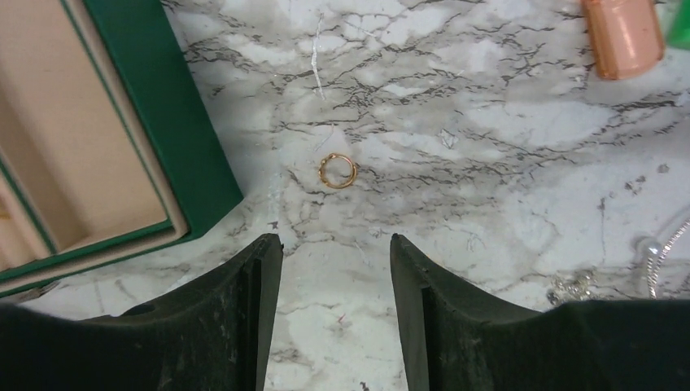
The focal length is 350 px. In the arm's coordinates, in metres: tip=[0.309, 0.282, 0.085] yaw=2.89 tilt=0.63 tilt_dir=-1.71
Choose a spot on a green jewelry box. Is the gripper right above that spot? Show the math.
Green jewelry box: pixel (65, 207)
Spot straight below the gripper: (347, 203)
Gap right in the image ≈ -0.137 m
Gap up in the image ≈ 0.010 m
Image right, in the arm's axes = (cos(yaw), sin(yaw)) = (cos(2.89), sin(2.89)) = (-0.969, 0.249)
Image up, in the arm's axes = (-sin(yaw), cos(yaw)) = (-0.249, -0.969)
Move = gap right · image right + gap up · image up = -0.137 · (-0.969, 0.249) + 0.010 · (-0.249, -0.969) = (0.130, -0.044) m
Goal = tip + move = (0.309, 0.282) + (0.130, -0.044) = (0.439, 0.238) m
Distance to move = √(0.130² + (-0.044)²) = 0.137 m
Lined up (within 0.02 m)? 0.137 ≥ 0.02, so no
